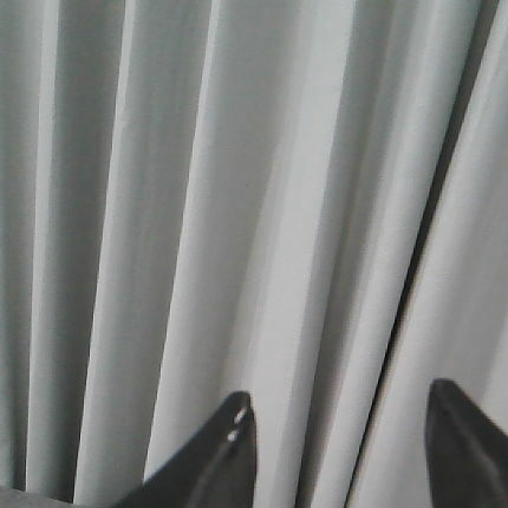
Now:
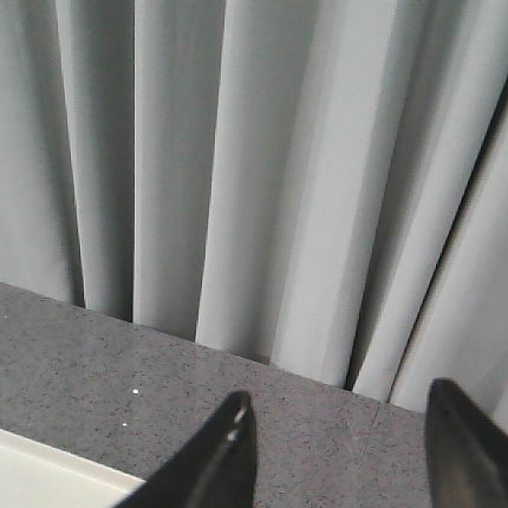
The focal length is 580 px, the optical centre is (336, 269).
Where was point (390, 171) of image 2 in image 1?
[320, 341]
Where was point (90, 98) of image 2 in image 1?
[54, 289]
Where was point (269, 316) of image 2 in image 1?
hidden
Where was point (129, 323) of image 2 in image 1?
[69, 504]
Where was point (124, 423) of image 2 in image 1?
out of view
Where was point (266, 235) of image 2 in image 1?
[210, 404]
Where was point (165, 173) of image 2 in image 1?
[118, 352]
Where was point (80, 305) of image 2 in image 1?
[20, 488]
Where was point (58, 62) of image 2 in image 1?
[27, 260]
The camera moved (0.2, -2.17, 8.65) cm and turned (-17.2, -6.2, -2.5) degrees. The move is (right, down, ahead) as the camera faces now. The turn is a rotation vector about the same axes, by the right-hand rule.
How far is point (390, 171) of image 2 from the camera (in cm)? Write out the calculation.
Same point in image 1: (320, 341)
Lens distortion: small
Corrected for the turn = (320, 341) rotated by (17.2, 6.2, 2.5) degrees = (384, 166)
Disparity in x = 384 - 390 = -6 px, too small to triangulate
Depth by eye ≈ 57.1 cm
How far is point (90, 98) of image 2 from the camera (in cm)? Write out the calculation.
Same point in image 1: (54, 289)
Lens distortion: small
Corrected for the turn = (54, 289) rotated by (17.2, 6.2, 2.5) degrees = (123, 103)
Disparity in x = 123 - 90 = 33 px
Pixels from centre = 123 - 336 = -213 px
Depth = (focal length × move right - pixels from centre × move ahead) / disparity = (580 × 0.2 - (-213) × 8.65) / 33 = (116 - (-1842.45)) / 33 = 1958.45 / 33 = 59.3 cm
